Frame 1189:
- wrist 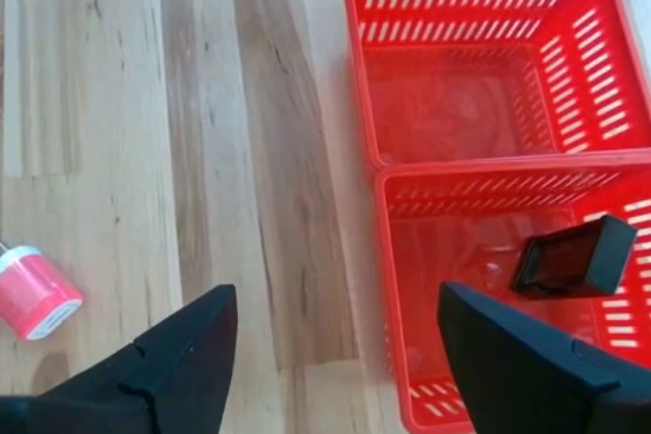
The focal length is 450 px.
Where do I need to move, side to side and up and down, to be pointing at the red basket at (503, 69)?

right: 12.0 centimetres, up: 4.7 centimetres

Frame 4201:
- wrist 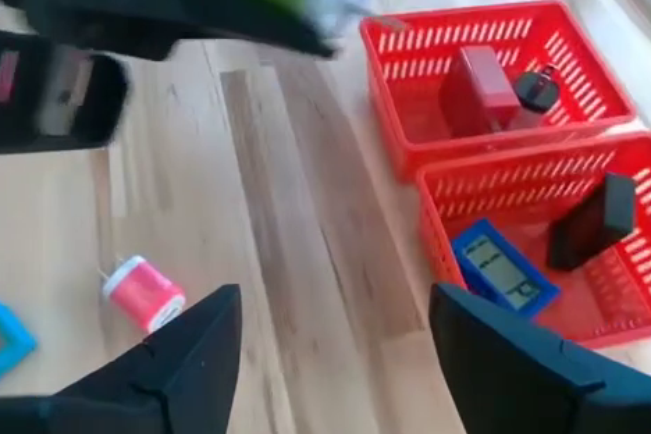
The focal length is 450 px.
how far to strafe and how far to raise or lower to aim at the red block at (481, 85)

right: 10.7 centimetres, up: 3.6 centimetres

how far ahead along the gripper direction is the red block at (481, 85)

21.1 centimetres

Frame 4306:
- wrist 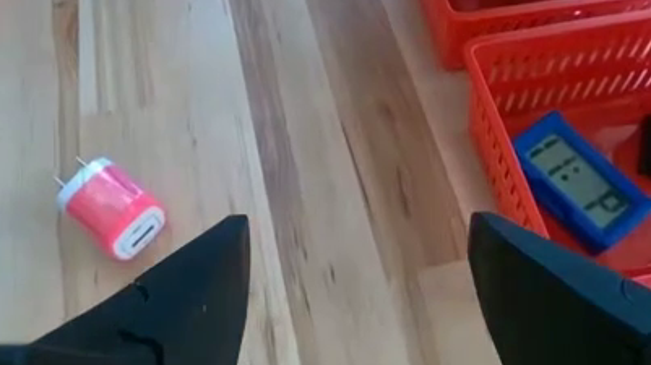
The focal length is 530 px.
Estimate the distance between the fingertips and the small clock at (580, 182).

16.9 centimetres

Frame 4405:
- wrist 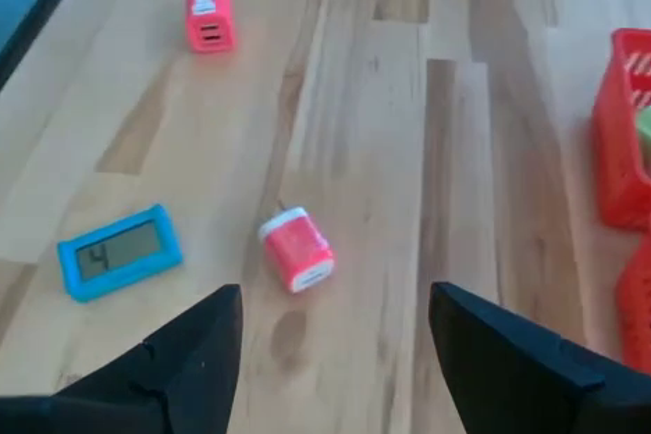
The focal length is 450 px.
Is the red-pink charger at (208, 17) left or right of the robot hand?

left

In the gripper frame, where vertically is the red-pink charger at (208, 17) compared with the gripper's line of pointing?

up: 8.0 centimetres

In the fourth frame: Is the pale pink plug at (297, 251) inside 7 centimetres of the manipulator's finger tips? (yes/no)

no

